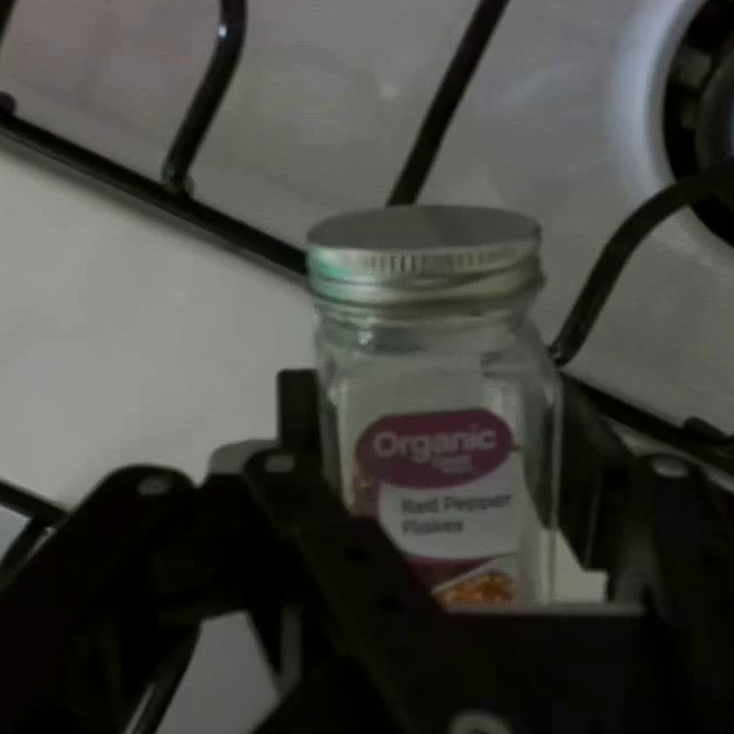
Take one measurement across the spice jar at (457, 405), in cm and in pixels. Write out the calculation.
Real size: about 4.2 cm
Edge pixels: (320, 416), (562, 397)
Size in pixels = sqrt((562 - 320)^2 + (416 - 397)^2) = 243 px
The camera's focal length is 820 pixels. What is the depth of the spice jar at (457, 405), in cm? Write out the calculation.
Distance from the camera = focal length * real size / size in pixels = 820 * 4.2 / 243 = 14.2 cm
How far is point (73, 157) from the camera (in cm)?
24.9
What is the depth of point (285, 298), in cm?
24.8
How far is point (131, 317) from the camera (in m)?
0.252
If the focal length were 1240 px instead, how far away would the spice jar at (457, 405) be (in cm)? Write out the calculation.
Distance from the camera = focal length * real size / size in pixels = 1240 * 4.2 / 243 = 21.4 cm
